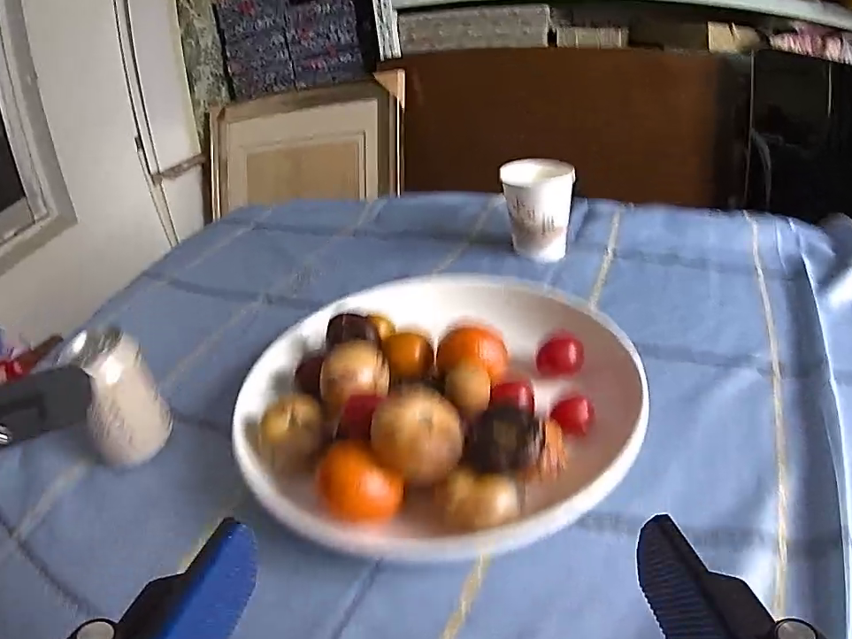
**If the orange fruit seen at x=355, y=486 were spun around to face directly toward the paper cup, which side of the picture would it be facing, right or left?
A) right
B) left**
A

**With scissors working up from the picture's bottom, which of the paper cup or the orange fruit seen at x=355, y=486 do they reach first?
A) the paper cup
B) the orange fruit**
B

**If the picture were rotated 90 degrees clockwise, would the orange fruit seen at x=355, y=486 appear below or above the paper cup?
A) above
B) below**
A

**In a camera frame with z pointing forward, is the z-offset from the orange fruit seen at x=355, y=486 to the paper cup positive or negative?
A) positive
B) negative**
A

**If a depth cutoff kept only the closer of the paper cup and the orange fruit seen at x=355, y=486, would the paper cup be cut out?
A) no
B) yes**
B

